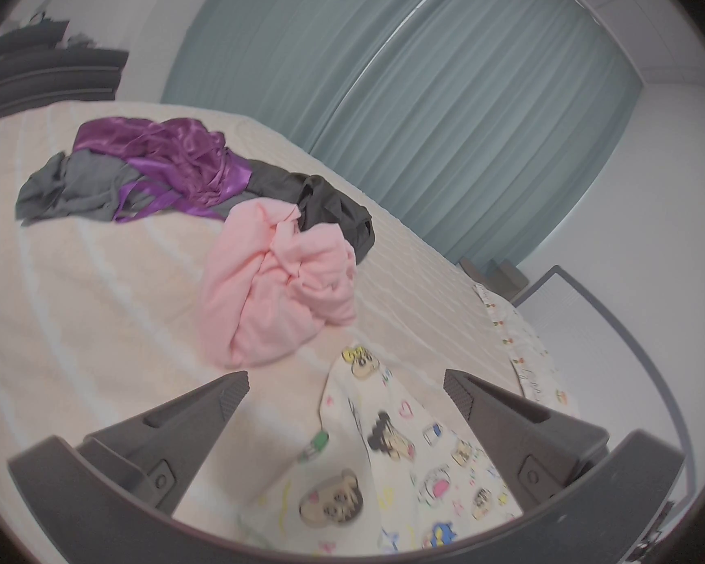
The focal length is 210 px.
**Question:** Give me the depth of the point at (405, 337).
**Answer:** Approximately 0.342 m.

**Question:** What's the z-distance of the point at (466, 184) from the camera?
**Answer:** Approximately 1.138 m.

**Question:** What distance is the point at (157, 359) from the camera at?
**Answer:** Approximately 0.119 m.

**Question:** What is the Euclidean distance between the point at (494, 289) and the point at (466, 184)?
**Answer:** Approximately 0.730 m.

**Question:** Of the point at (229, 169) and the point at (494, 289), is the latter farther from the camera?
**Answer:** Yes.

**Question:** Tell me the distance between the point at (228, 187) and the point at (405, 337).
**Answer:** Approximately 0.363 m.

